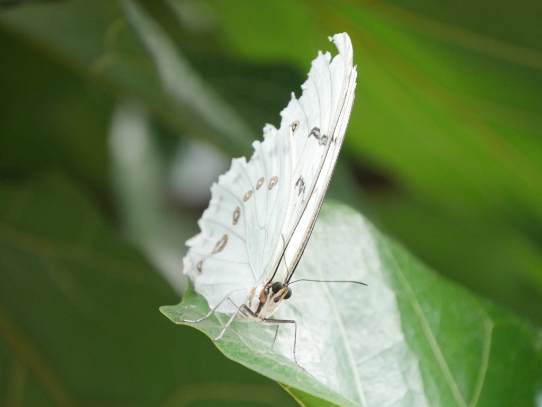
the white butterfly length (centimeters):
7.2
